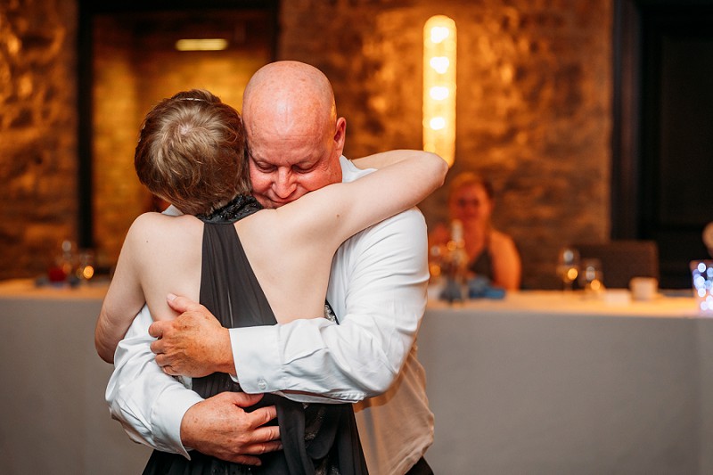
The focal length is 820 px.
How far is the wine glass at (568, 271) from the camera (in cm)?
402.3
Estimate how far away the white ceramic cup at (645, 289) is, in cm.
376.0
